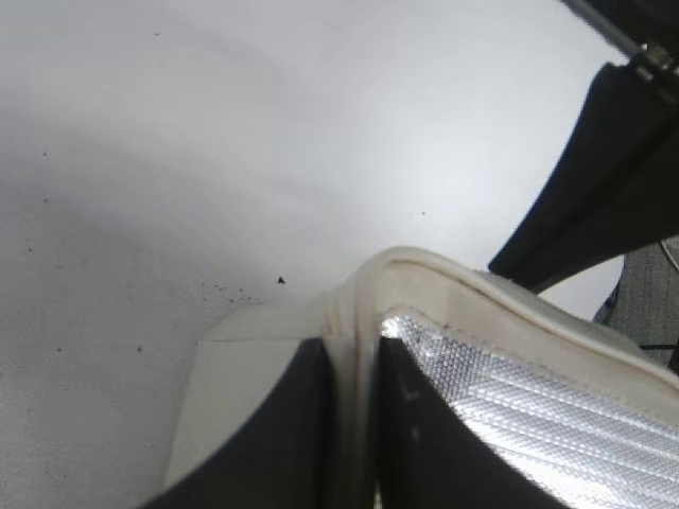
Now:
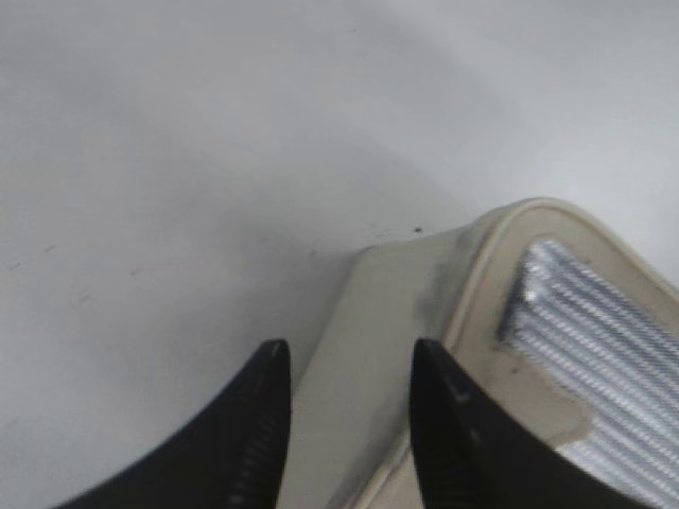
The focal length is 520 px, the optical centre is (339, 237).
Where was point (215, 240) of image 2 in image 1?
[25, 342]
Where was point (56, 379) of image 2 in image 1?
out of view
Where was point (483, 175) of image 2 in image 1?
[374, 187]
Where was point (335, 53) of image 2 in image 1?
[162, 58]
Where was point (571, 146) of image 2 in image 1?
[463, 139]
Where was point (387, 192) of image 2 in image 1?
[263, 228]
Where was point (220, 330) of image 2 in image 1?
[55, 470]
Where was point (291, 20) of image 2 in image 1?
[90, 20]
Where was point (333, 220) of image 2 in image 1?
[197, 277]
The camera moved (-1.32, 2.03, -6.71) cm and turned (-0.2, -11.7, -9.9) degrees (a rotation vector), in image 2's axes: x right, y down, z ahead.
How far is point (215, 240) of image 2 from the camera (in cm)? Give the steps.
Match in image 1: (25, 342)
Lens distortion: small
Corrected for the turn = (25, 342) rotated by (0.2, 11.7, 9.9) degrees = (144, 289)
Shift in x = 144 - 215 = -71 px
Pixels from centre = 144 - 339 = -195 px
Depth = (focal length * move right - pixels from centre * move ahead) / shift = (520 * (-1.32) - (-195) * (-6.71)) / (-71) = (-686.4 - 1308.45) / (-71) = -1994.85 / (-71) = 28.1 cm
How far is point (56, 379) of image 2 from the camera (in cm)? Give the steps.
Match in image 1: out of view, so can't triangulate
Estimated depth: about 26.5 cm
